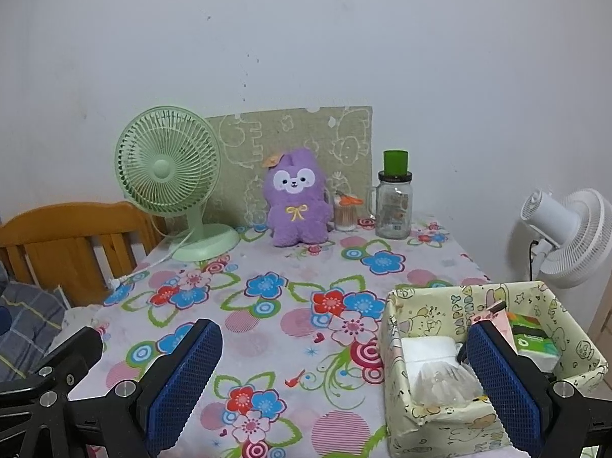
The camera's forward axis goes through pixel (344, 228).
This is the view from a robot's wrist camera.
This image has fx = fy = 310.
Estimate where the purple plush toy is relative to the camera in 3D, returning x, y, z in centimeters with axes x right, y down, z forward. (-9.0, -4.4, 63.9)
